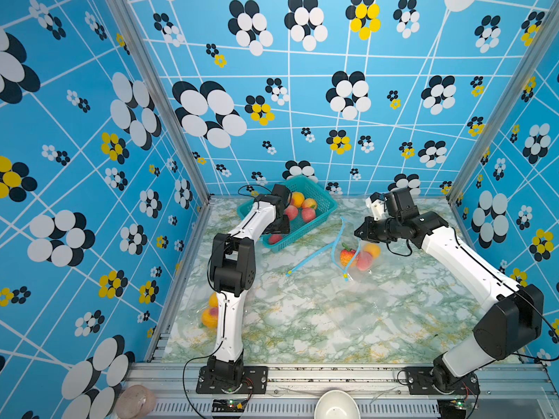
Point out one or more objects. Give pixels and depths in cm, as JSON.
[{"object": "pink fuzzy peach", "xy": [365, 261], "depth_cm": 87.9}, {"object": "aluminium front rail", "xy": [295, 389], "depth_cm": 74.4}, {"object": "pink lumpy object", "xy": [136, 401], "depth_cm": 71.1}]
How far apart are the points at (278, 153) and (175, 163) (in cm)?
41.2
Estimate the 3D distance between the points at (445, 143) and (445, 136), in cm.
3.3
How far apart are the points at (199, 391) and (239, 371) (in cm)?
17.3
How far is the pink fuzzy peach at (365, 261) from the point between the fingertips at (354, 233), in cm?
12.2
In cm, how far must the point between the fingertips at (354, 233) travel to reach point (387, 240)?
13.5
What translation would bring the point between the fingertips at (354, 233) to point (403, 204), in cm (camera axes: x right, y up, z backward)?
8.9, 8.2, 18.9
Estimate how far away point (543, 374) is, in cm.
77.4
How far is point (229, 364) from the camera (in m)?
0.644
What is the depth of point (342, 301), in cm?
90.9
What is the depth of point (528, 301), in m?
0.430
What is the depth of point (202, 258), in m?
1.023
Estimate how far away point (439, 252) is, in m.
0.542
